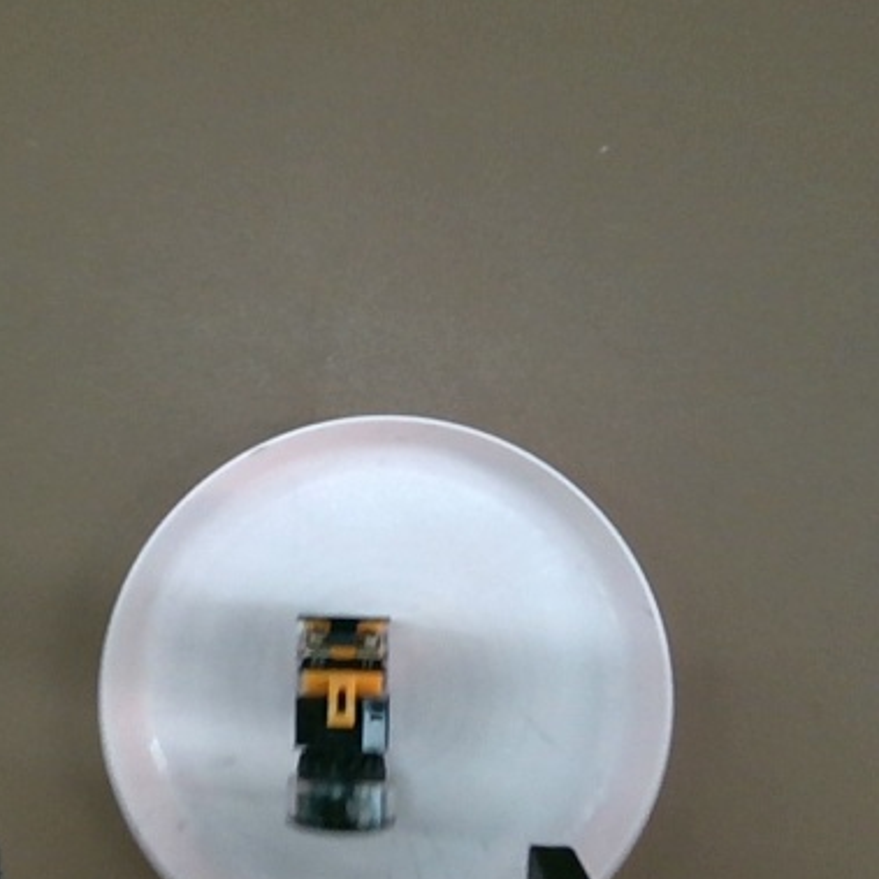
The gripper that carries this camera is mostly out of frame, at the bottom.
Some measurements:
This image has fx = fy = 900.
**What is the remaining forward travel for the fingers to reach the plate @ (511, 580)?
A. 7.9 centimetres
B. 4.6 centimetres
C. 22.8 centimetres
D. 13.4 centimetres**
D.

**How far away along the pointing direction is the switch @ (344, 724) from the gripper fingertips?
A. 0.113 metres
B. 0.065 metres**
A.

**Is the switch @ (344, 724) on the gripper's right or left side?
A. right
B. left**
A.

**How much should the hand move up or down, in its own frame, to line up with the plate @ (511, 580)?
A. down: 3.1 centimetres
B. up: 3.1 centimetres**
B.

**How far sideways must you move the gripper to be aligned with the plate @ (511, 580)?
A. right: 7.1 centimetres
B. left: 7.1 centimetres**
A.

